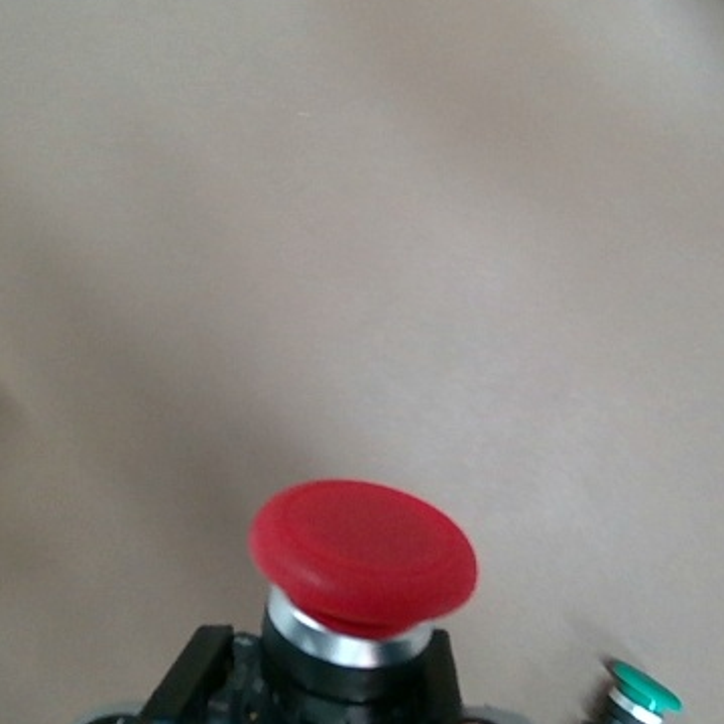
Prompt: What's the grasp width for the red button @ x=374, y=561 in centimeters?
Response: 3.6

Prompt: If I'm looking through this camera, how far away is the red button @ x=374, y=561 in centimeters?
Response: 12.6

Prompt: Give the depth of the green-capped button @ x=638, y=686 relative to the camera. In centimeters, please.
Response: 40.0

